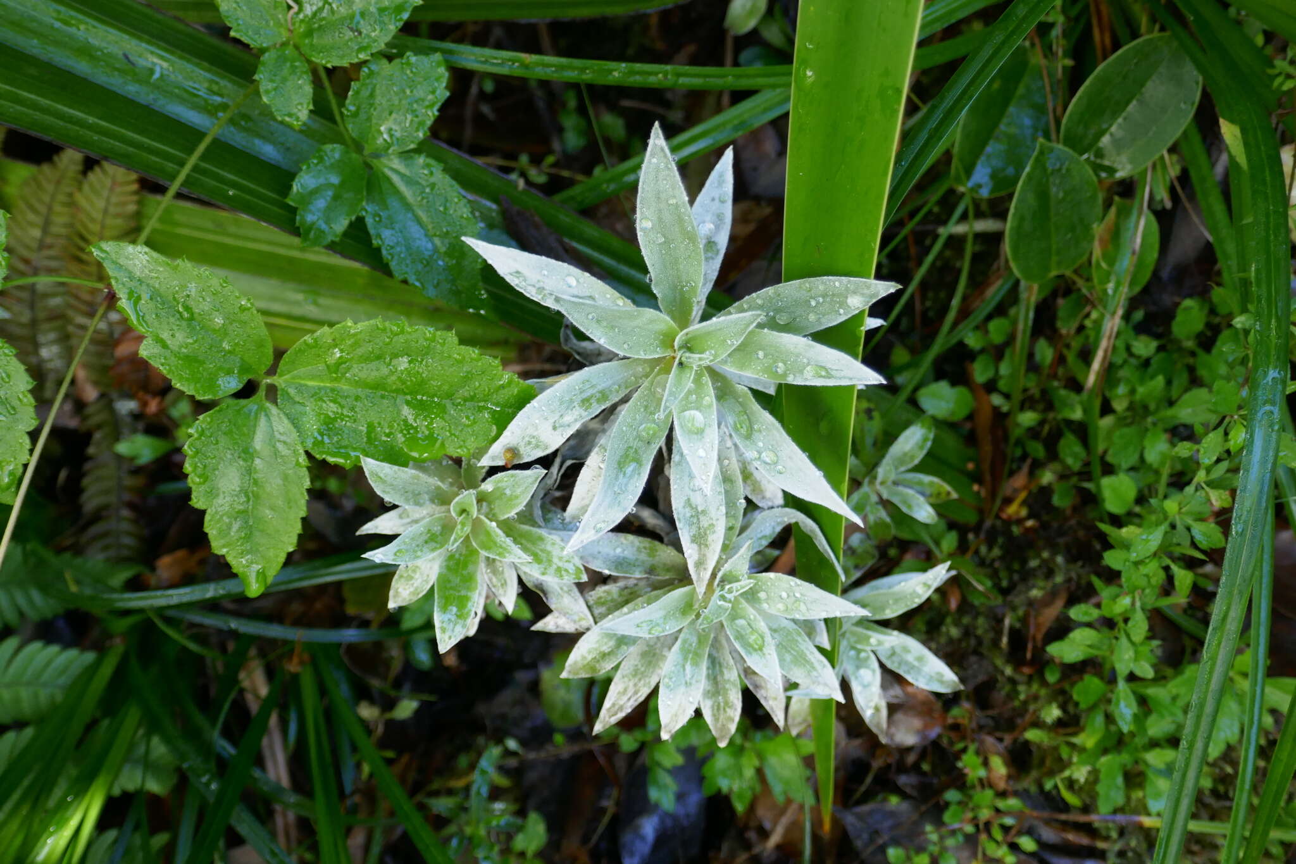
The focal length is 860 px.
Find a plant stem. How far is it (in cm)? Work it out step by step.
Location: (192, 162)
Endpoints: (73, 364), (254, 81)
Size in the image = √((254 − 73)² + (364 − 81)²) = 336 px
Physical size ≈ 7.7 cm
Distance = focal length × physical size / size in the image = 860 × 7.7 / 336 = 19.7 cm
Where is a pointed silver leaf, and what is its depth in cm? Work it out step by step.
Location: (669, 233)
Endpoints: (654, 125), (682, 326)
Size in the image = √((682 − 654)² + (326 − 125)²) = 203 px
Physical size ≈ 3.8 cm
Distance = focal length × physical size / size in the image = 860 × 3.8 / 203 = 16.1 cm
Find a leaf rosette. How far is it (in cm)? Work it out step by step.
Location: (682, 366)
Endpoints: (659, 128), (697, 587)
Size in the image = √((697 − 659)² + (587 − 128)²) = 461 px
Physical size ≈ 8.7 cm
Distance = focal length × physical size / size in the image = 860 × 8.7 / 461 = 16.2 cm
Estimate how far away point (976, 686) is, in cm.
28.5
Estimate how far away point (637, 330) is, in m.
0.160
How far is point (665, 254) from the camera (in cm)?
16.3
